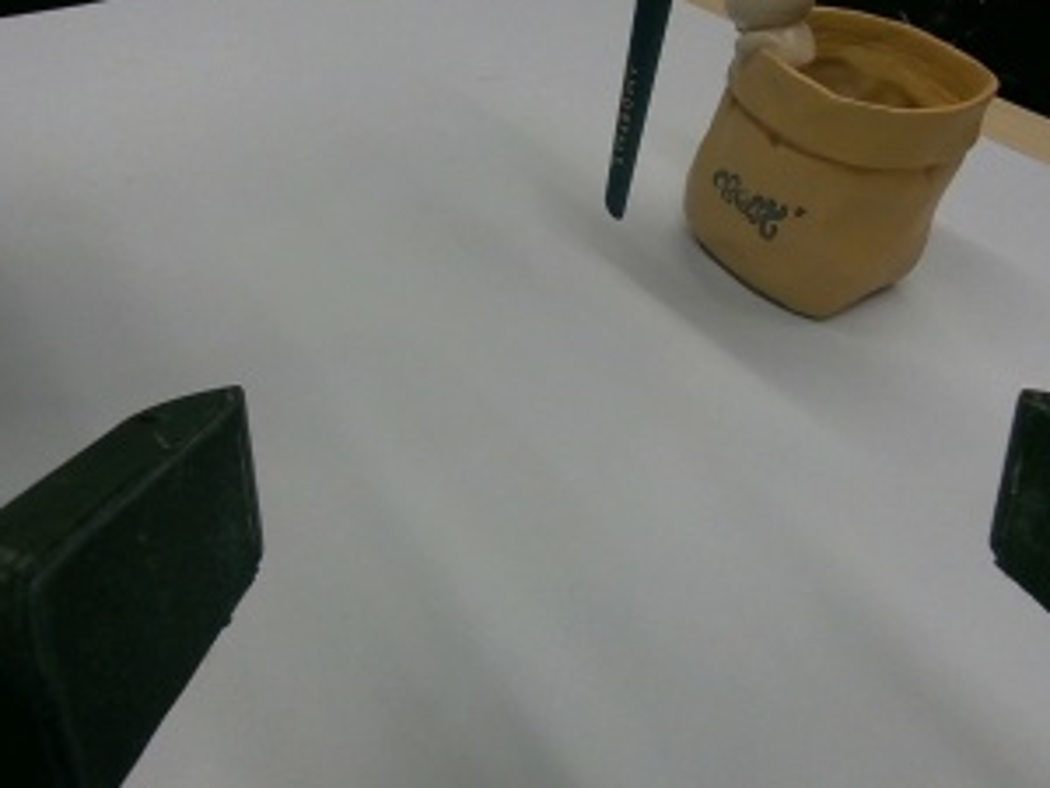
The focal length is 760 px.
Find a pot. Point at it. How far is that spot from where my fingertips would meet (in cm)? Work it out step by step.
Where the fingertips would meet: at (619, 411), depth: about 11.2 cm
Pot: at (834, 176), depth: about 22.4 cm
Ahead = object depth - fingertip depth = 22.4 - 11.2 = 11.2 cm
Right of the fingertips: about 7.3 cm
Down from the fingertips: about -6.2 cm
Distance = sqrt(ahead^2 + right^2 + down^2) = sqrt(11.2^2 + 7.3^2 + (-6.2)^2) = 14.7 cm
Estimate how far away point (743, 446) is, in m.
0.217
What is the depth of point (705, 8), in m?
0.490
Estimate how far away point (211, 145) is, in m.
0.324
